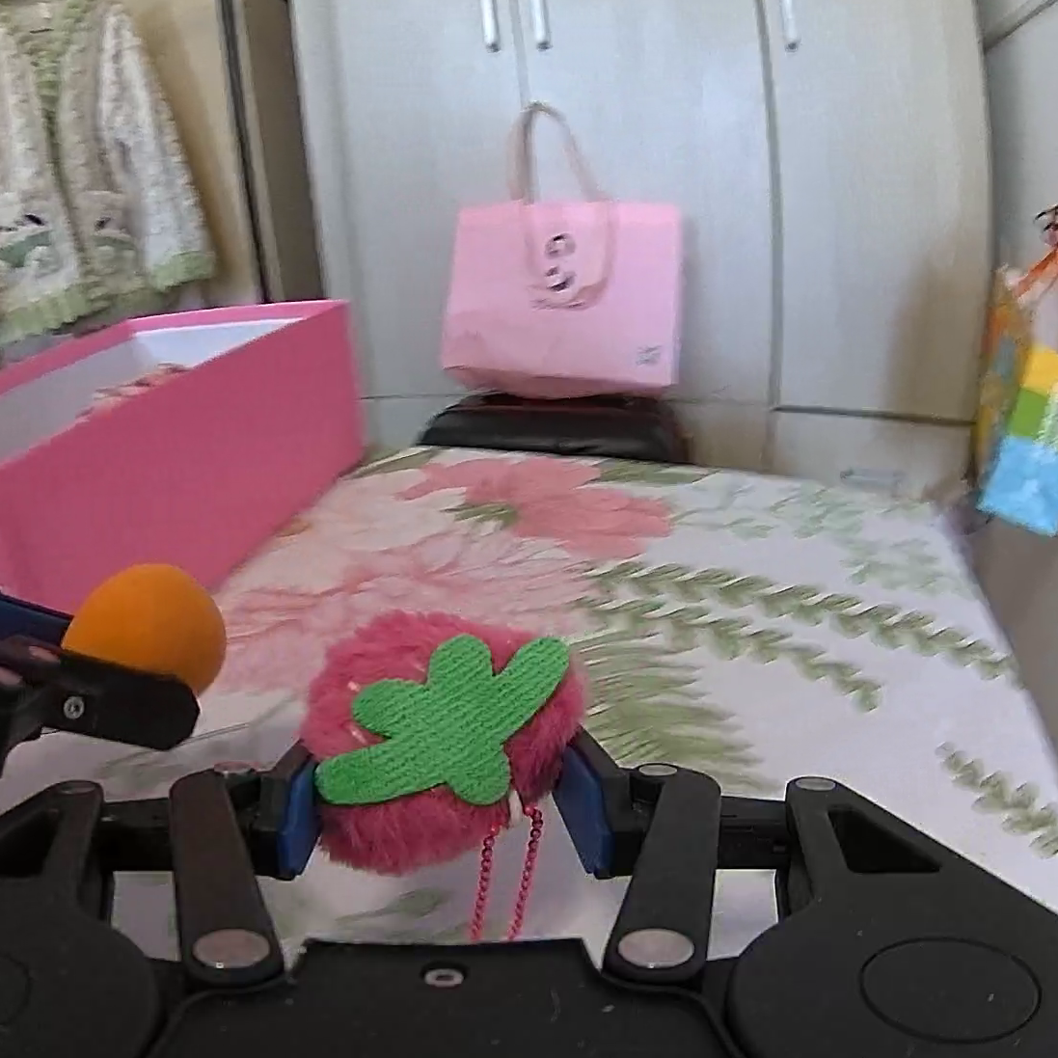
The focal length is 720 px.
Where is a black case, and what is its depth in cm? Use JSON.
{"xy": [636, 428], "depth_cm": 87.8}
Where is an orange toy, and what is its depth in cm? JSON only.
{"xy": [149, 616], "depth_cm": 17.1}
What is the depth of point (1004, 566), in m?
0.77
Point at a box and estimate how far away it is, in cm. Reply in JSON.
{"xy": [36, 481], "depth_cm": 23.6}
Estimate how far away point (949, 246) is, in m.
0.76
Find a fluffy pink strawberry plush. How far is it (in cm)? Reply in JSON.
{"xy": [421, 829], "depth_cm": 11.7}
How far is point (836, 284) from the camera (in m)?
0.85
